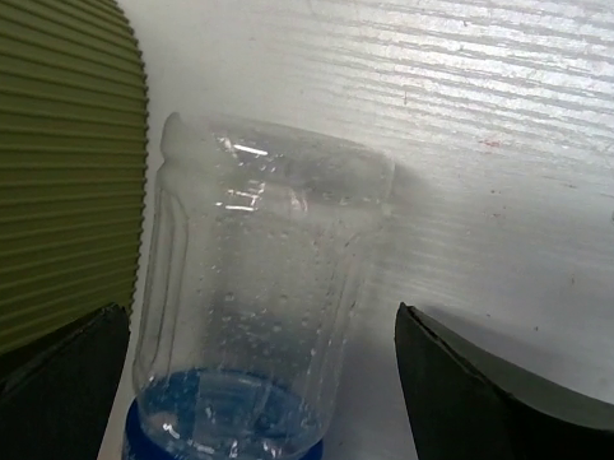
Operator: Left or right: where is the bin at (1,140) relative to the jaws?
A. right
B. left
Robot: B.
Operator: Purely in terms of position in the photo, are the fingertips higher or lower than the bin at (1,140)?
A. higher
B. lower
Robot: B.
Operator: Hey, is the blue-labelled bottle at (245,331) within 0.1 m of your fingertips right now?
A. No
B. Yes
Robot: B.
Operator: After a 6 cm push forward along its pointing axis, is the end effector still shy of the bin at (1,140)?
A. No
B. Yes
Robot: A.
